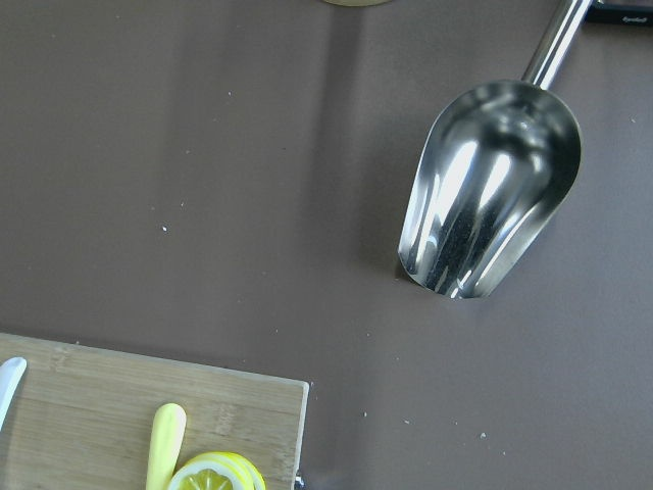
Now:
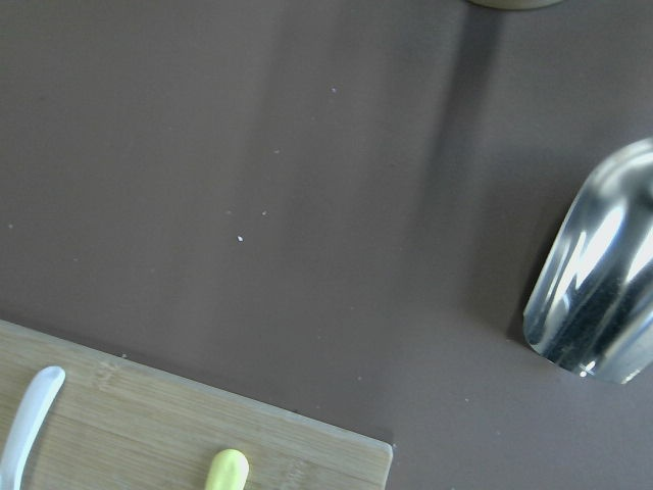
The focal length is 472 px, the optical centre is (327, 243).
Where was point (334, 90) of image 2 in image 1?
[228, 93]
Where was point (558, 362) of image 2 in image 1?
[437, 290]
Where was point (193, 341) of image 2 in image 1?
[133, 321]
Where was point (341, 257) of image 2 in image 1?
[249, 231]
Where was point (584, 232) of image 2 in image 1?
[437, 176]
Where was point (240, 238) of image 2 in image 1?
[164, 228]
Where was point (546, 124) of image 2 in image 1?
[405, 95]
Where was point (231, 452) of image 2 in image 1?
[169, 405]
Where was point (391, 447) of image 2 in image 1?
[307, 384]
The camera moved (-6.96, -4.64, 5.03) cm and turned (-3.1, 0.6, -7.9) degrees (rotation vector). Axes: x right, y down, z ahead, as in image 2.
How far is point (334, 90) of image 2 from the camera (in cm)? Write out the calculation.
In image 1: (228, 93)
Lens distortion: small
Corrected for the turn = (228, 93) rotated by (3.1, -0.6, 7.9) degrees = (245, 51)
Parallax in x = 245 − 334 = -89 px
Pixels from centre = 245 − 327 = -82 px
Depth = (focal length × move right − pixels from centre × move ahead) ÷ parallax = (472 × (-6.96) − (-82) × 5.03) ÷ (-89) = (-3285.12 − (-412.46)) ÷ (-89) = -2872.66 ÷ (-89) = 32.3 cm
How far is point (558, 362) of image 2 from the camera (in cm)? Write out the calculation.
In image 1: (437, 290)
Lens distortion: small
Corrected for the turn = (437, 290) rotated by (3.1, -0.6, 7.9) degrees = (426, 279)
Parallax in x = 426 − 558 = -132 px
Pixels from centre = 426 − 327 = 99 px
Depth = (focal length × move right − pixels from centre × move ahead) ÷ parallax = (472 × (-6.96) − 99 × 5.03) ÷ (-132) = (-3285.12 − 497.97) ÷ (-132) = -3783.09 ÷ (-132) = 28.7 cm
